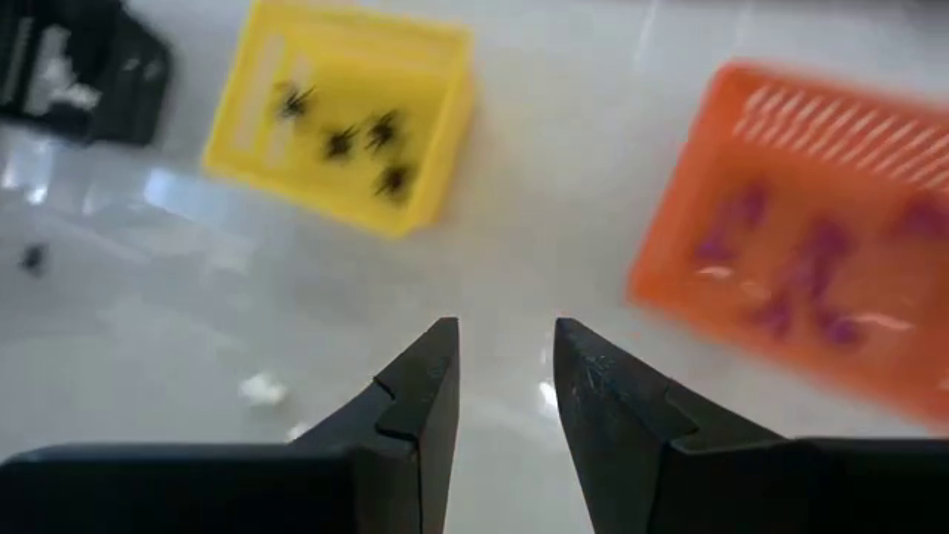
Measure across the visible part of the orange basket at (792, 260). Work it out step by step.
Physical span ≈ 11.4 cm
Edges: (783, 363), (880, 95)
Span in pixels = √((880 - 783)² + (363 - 95)²) = 285 px
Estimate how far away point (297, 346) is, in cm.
33.1
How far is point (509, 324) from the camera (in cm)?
28.4
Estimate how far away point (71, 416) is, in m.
0.402
